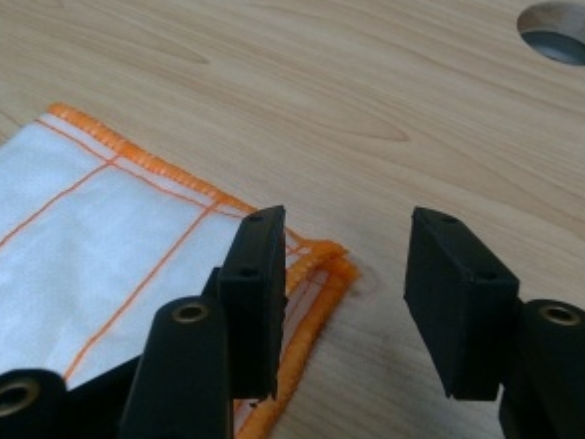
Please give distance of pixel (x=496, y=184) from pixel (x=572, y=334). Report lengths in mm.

108 millimetres

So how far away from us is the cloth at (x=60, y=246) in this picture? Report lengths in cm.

13.7 centimetres

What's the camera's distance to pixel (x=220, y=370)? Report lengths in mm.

58 millimetres

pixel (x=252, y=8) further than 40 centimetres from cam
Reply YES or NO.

NO

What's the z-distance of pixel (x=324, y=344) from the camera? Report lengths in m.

0.132 metres

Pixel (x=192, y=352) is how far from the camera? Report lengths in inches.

2.4 inches

